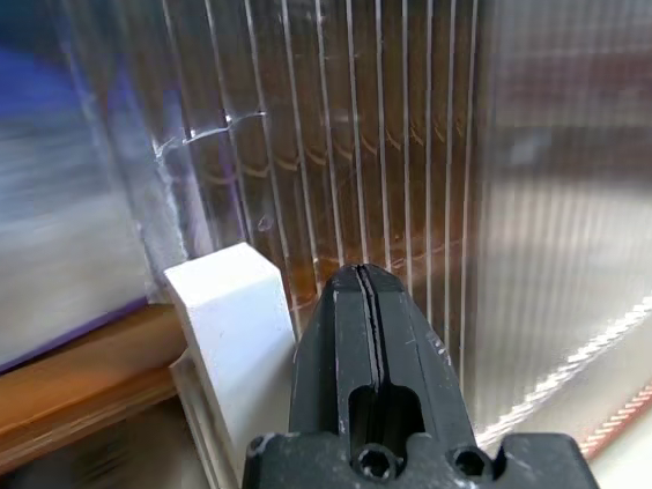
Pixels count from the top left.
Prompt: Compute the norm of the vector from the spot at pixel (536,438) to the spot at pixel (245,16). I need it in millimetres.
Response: I get 122mm.

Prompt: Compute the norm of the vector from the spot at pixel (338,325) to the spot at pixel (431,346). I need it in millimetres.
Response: I get 20mm.

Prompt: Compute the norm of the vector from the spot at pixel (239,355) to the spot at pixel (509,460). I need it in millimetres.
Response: I get 49mm.

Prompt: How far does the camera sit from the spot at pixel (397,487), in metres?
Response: Depth: 0.060m.

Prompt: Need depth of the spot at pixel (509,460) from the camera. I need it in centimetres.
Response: Roughly 6.1cm from the viewpoint.

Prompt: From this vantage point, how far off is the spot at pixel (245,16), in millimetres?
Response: Estimated at 126mm.

